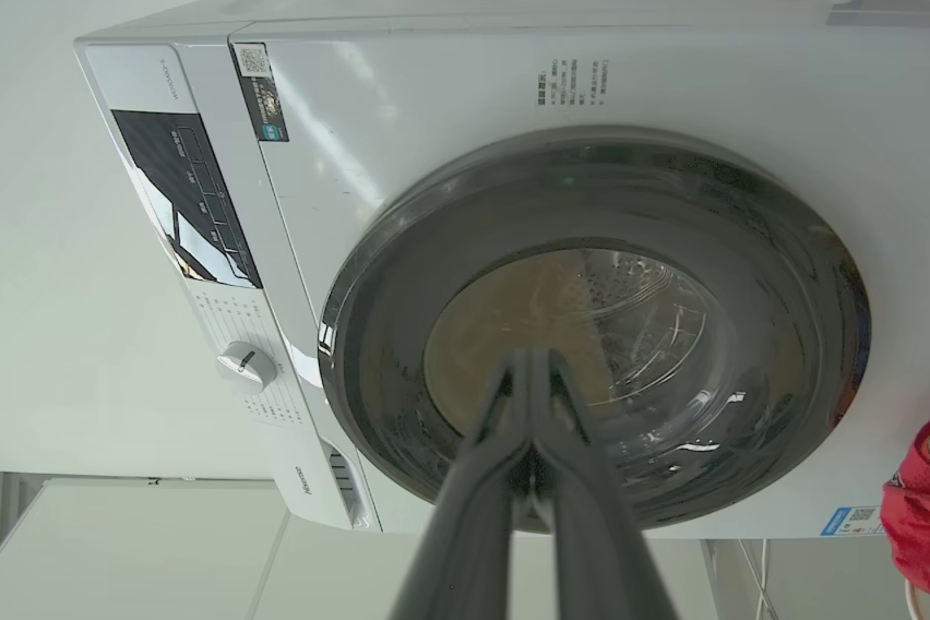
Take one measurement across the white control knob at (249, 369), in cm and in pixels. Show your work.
Actual size ≈ 5.3 cm
Endpoints: (227, 347), (265, 386)
Size in pixels = sqrt((265 - 227)^2 + (386 - 347)^2) = 54 px
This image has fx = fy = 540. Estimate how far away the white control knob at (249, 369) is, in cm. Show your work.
Depth = focal length * actual size / size in pixels = 540 * 5.3 / 54 = 53.0 cm
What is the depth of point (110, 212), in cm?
113.6
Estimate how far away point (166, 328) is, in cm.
134.6
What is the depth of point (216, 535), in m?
1.642
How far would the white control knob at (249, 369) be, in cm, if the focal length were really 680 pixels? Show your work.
Depth = focal length * actual size / size in pixels = 680 * 5.3 / 54 = 66.7 cm
